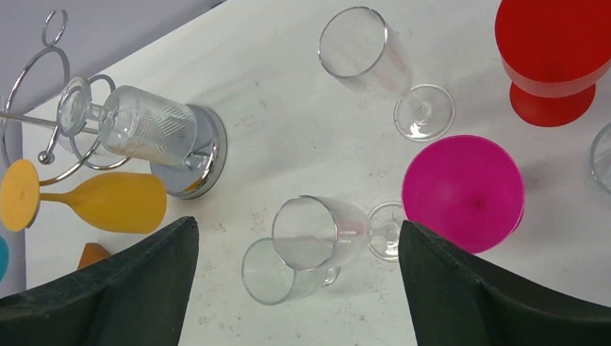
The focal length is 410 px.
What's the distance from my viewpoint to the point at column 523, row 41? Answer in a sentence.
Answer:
From where the picture was taken, the point at column 523, row 41 is about 277 millimetres away.
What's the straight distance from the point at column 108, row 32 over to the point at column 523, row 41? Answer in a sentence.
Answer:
Between the point at column 108, row 32 and the point at column 523, row 41, the distance is 658 millimetres.
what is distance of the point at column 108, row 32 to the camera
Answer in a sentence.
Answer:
The distance between the lens and the point at column 108, row 32 is 695 millimetres.
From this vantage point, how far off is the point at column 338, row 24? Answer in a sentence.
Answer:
The depth of the point at column 338, row 24 is 299 millimetres.
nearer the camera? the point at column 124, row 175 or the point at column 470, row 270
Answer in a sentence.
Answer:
Between the point at column 124, row 175 and the point at column 470, row 270, the lens is nearest to the point at column 470, row 270.
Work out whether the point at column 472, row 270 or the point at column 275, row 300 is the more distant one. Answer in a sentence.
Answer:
In this photo, of the point at column 472, row 270 and the point at column 275, row 300, the more distant one is the point at column 275, row 300.
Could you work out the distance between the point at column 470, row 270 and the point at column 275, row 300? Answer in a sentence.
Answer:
A straight line from the point at column 470, row 270 to the point at column 275, row 300 would be 337 millimetres long.
